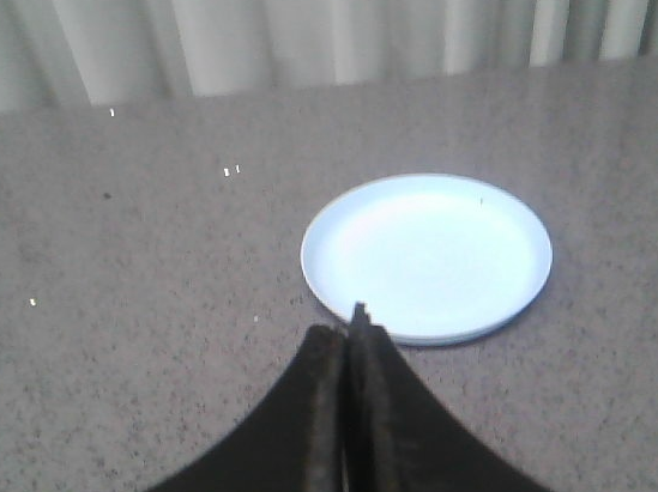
As for the point at 349,430 and the point at 294,182, the farther away is the point at 294,182.
Of the point at 284,291 and the point at 80,484, the one nearer the lens is the point at 80,484.
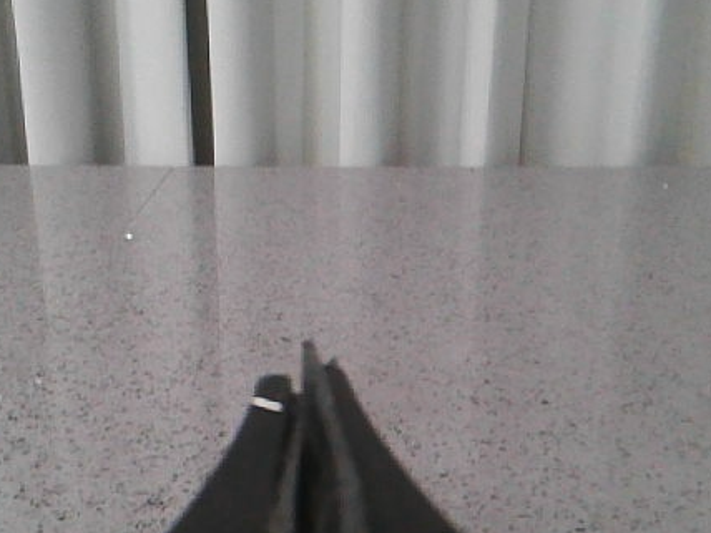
Of the point at 338,62 and the point at 525,349, the one nearer the lens is the point at 525,349.
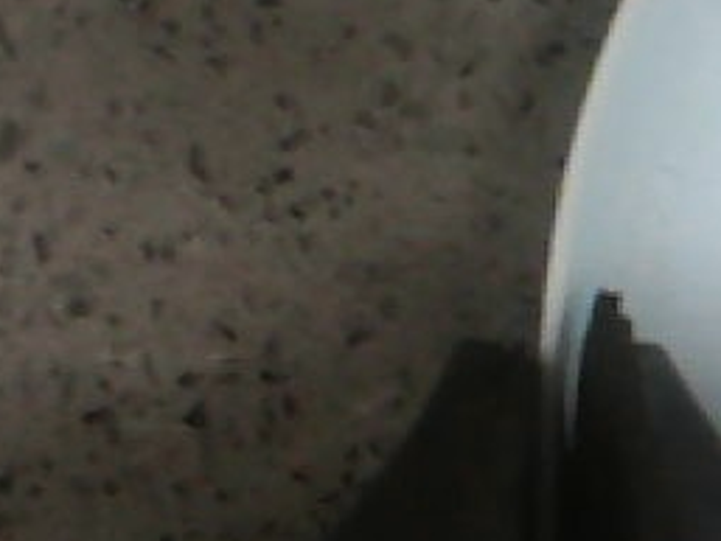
Of the point at 691,497 and the point at 150,503, the one nearer the lens is the point at 691,497.
